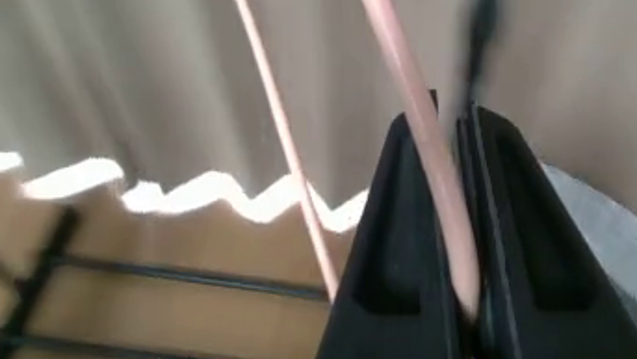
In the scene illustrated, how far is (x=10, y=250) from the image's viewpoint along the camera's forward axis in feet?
4.070

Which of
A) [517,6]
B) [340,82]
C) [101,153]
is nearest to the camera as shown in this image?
[517,6]

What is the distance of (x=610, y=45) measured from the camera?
33.95 inches

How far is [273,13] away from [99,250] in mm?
613

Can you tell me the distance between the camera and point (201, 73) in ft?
3.302

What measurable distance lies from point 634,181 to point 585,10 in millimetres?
421

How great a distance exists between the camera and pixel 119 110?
110.1 centimetres

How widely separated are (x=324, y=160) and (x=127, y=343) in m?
0.466

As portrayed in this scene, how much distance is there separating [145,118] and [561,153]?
0.742 meters

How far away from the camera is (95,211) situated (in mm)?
1272

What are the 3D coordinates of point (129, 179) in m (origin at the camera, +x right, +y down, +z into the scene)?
(-0.366, -0.001, 1.269)

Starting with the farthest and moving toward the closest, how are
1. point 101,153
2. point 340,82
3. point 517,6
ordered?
point 101,153 → point 340,82 → point 517,6

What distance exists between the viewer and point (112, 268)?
3.942 feet

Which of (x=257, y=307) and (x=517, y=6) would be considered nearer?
(x=517, y=6)

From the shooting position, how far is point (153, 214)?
4.129 feet

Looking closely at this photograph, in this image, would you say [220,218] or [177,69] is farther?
[220,218]

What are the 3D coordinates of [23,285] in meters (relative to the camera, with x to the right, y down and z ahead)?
(-0.525, 0.190, 1.192)

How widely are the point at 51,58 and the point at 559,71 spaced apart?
80.1 centimetres

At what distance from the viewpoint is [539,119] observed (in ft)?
3.277

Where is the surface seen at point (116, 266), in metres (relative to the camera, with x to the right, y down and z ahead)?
(-0.368, 0.162, 1.202)

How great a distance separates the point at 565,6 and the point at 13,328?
106.2cm

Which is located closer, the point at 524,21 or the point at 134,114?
the point at 524,21

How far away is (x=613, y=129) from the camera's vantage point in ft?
3.309
